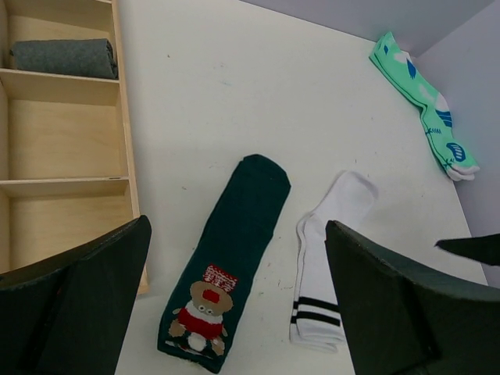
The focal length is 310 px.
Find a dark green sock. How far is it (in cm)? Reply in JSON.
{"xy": [205, 305], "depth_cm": 34.2}
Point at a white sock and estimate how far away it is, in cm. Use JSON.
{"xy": [316, 328], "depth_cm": 40.5}
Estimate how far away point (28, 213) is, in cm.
29.9
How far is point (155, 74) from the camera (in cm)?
41.2
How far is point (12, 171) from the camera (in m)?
0.304
